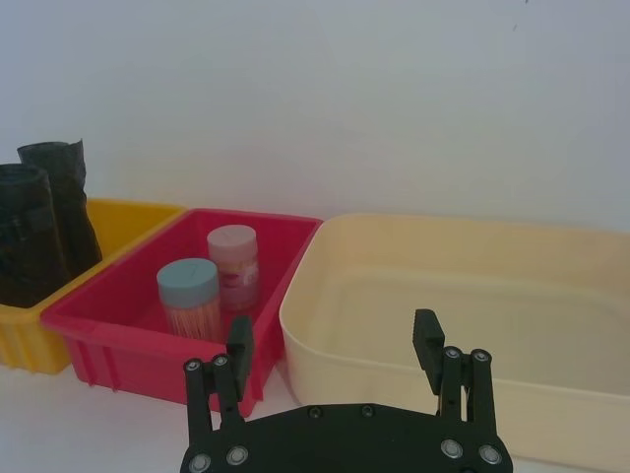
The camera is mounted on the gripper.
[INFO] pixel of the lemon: not in this picture
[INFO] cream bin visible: Y
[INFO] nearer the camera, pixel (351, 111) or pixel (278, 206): pixel (351, 111)
